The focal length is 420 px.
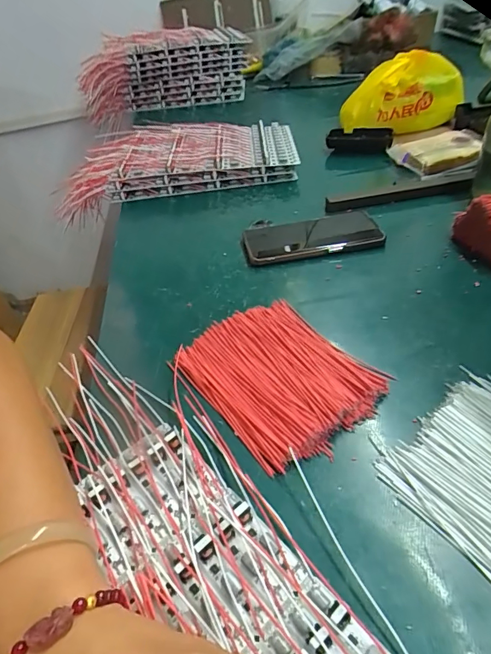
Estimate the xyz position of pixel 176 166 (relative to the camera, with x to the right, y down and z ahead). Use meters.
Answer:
(-0.106, -0.247, 0.651)

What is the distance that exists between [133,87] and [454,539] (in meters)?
1.134

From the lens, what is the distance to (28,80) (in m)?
1.144

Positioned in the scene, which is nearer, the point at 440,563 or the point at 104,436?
the point at 440,563

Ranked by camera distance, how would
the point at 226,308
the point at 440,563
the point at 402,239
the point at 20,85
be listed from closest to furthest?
the point at 440,563 < the point at 226,308 < the point at 402,239 < the point at 20,85

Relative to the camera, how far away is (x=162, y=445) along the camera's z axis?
1.002 ft

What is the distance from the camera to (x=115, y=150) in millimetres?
738

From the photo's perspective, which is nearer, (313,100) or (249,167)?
(249,167)

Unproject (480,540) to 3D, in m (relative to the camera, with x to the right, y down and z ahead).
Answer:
(0.140, 0.127, 0.251)

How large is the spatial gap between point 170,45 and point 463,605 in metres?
1.137

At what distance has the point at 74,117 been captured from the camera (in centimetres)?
116.4

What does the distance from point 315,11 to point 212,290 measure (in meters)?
0.945

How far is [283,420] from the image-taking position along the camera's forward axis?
1.028ft

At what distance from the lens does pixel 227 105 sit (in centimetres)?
102.8

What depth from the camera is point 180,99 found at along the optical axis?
1038 millimetres

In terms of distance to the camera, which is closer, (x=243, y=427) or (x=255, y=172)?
(x=243, y=427)

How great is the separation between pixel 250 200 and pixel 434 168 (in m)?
0.264

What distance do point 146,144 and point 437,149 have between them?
468 millimetres

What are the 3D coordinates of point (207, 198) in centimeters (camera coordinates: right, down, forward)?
(-6.0, -20.3, 67.0)

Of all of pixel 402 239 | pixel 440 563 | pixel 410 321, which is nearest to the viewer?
pixel 440 563

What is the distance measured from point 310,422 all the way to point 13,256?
166.7cm

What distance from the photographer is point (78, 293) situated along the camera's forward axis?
2.880 ft

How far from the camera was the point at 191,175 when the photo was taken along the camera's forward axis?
25.82 inches
